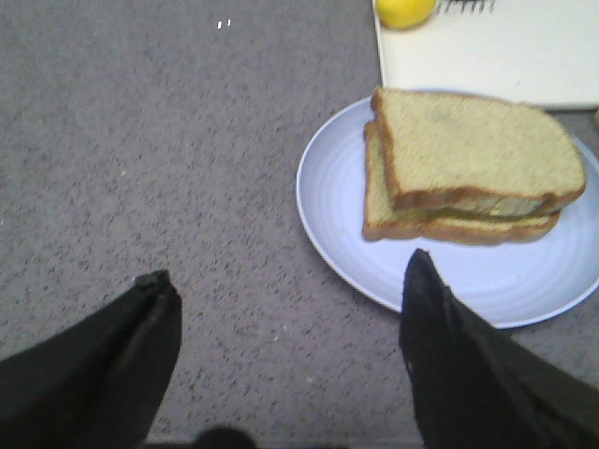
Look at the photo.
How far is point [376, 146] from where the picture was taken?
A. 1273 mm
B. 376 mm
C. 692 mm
B
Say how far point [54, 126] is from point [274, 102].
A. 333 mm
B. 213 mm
B
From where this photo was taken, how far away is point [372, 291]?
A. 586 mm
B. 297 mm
B
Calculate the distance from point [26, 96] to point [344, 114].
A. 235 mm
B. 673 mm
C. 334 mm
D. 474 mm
C
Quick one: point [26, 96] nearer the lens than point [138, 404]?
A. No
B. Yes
A
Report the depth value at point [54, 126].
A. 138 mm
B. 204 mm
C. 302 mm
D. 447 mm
D
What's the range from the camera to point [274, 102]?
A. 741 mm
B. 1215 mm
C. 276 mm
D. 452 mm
D
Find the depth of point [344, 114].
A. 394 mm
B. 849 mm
A
